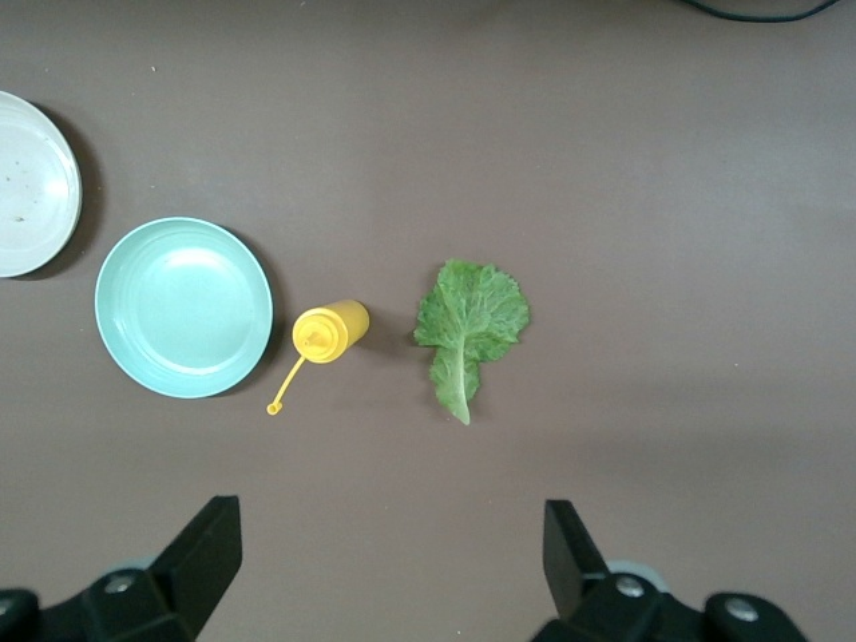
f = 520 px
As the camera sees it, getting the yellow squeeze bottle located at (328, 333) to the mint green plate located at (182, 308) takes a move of 19 centimeters to the left, 3 centimeters up and 15 centimeters forward.
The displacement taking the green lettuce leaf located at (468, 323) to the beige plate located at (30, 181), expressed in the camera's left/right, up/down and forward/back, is 48 centimeters to the left, 16 centimeters up and 1 centimeter forward.
